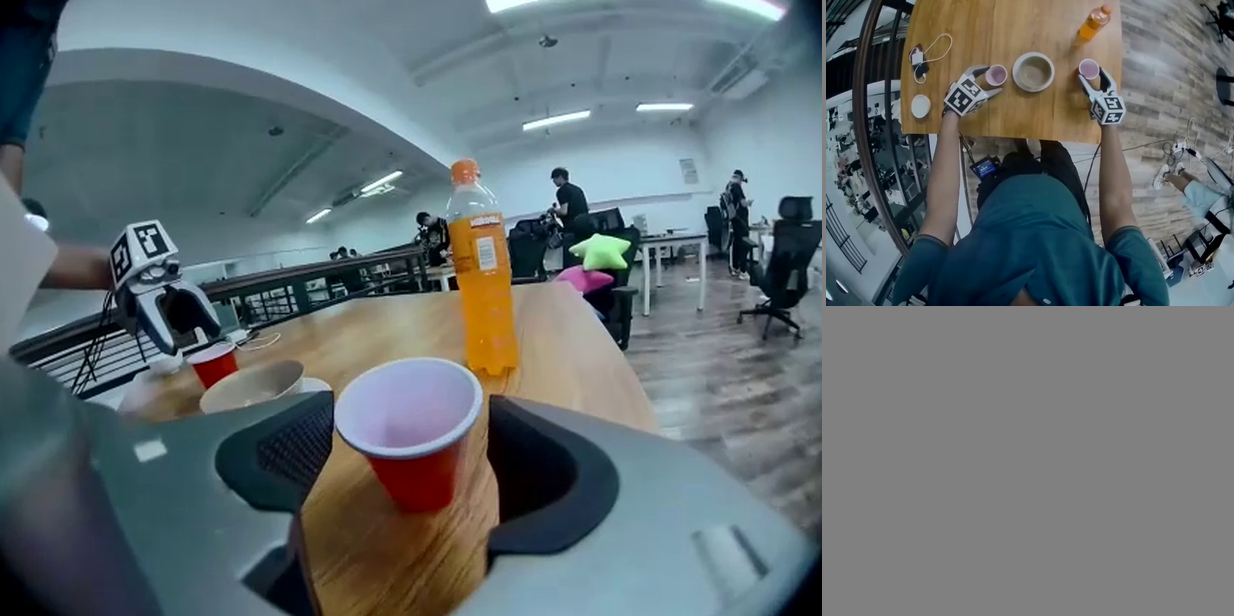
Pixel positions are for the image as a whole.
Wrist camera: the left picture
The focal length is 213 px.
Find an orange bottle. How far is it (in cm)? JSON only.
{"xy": [483, 289], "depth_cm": 21.3}
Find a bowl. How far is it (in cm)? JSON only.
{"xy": [253, 385], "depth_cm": 22.5}
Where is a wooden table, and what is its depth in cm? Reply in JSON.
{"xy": [579, 353], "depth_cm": 21.9}
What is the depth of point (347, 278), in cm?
299.5
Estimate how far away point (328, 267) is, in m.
1.16
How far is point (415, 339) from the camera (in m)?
0.39
